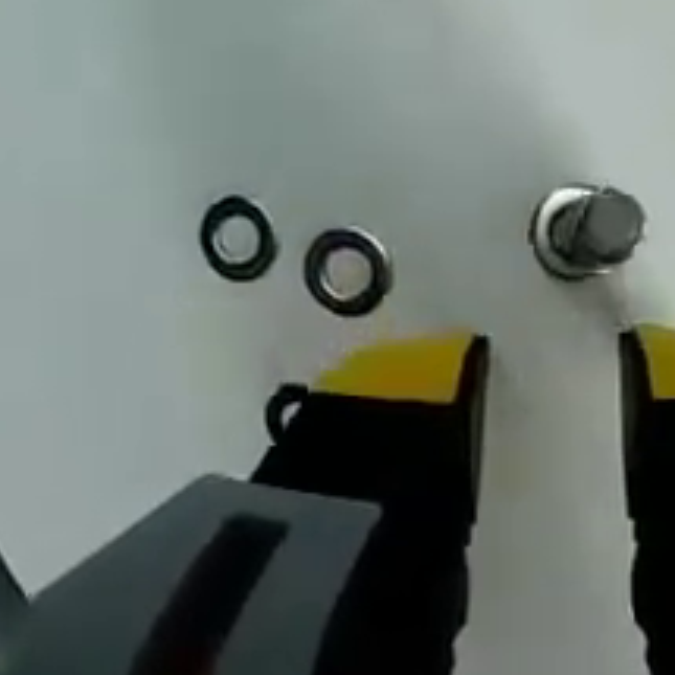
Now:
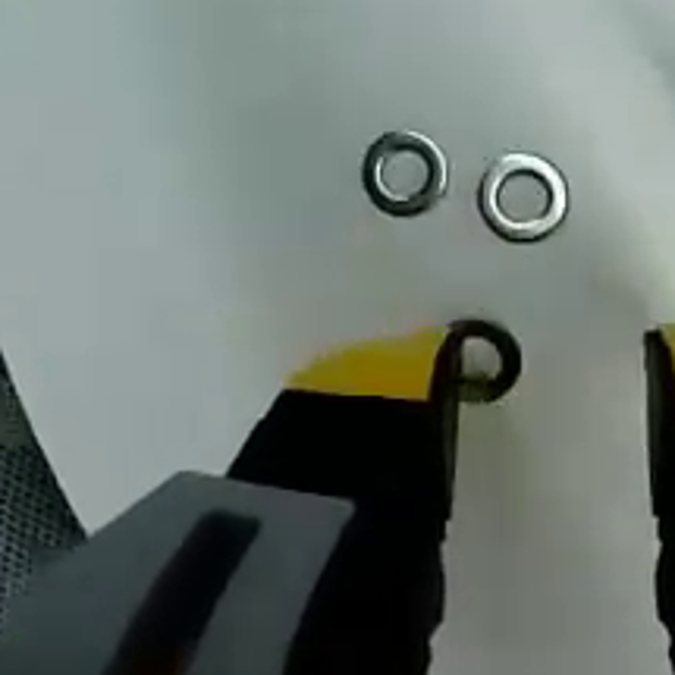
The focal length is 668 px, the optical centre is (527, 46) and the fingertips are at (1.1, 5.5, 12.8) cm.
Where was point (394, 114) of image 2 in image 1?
[231, 175]
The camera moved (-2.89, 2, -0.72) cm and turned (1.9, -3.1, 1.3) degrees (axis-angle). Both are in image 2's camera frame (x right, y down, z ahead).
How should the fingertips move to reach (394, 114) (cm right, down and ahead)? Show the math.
Same point in image 1: (231, 175)
Lens distortion: too large to triangulate
Estimated depth ≈ 14.8 cm
Right of the camera = (x − centre x) × depth / focal length = (394 − 527) × 14.8 / 668 = -2.9 cm
Down from the camera = (y − centre y) × depth / focal length = (114 − 46) × 14.8 / 668 = 1.5 cm
From the fingertips = (right, down, depth) − fingertips = (-2.9, 1.5, 14.8) − (1.1, 5.5, 12.8) = (-4.0, -4.0, 2.0) cm
If I closed now, would that point be between the fingertips? no
